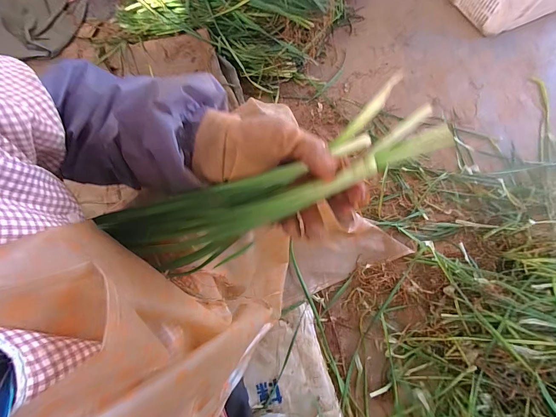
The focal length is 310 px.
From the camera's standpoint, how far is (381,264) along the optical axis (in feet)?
2.464

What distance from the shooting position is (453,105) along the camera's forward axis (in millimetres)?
922

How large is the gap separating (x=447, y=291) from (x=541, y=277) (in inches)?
7.35

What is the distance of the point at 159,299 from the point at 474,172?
2.885ft

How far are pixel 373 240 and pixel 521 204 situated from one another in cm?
39.2

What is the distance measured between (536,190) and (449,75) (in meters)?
0.414

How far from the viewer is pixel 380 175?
2.736ft

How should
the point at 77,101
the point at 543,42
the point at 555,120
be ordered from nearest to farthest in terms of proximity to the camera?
the point at 77,101
the point at 555,120
the point at 543,42

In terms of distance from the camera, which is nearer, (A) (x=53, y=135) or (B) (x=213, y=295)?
(A) (x=53, y=135)

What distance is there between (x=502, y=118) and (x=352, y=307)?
2.376 ft

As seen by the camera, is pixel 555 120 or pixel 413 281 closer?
pixel 413 281

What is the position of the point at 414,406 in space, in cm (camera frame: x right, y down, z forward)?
(29.4, 42.6, 66.4)

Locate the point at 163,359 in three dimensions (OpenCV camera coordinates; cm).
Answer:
(-10.6, 14.0, 28.6)

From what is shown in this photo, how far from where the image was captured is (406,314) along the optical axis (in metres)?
0.724

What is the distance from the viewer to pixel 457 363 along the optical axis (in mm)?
674

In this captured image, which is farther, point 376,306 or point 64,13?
point 64,13

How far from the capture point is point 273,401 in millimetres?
650

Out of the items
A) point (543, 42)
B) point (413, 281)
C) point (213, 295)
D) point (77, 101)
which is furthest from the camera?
point (543, 42)

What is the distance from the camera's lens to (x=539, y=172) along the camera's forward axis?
0.844 metres

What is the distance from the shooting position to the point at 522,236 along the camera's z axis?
0.751 metres

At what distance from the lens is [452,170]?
86.5cm

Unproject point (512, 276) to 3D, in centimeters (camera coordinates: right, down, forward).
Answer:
(52.4, 15.2, 69.0)

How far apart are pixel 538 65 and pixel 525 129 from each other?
267mm
